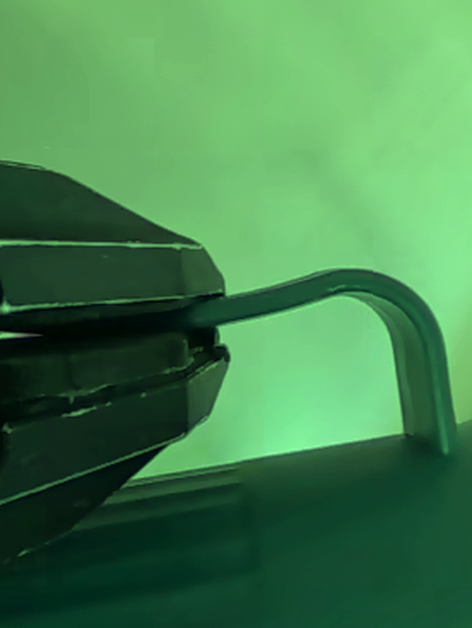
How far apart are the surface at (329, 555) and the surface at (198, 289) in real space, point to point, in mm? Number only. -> 38
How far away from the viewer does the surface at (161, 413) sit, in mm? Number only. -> 76
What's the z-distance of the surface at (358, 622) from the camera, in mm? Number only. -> 84
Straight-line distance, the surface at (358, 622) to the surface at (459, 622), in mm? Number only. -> 13
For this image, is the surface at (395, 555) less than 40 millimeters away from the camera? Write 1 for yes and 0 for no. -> 0
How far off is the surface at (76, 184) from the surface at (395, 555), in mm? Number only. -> 61
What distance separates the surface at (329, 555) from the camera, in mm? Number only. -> 89
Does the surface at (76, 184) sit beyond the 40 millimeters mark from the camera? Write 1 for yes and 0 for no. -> 1
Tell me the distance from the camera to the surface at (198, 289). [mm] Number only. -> 83
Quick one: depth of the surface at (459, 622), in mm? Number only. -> 84
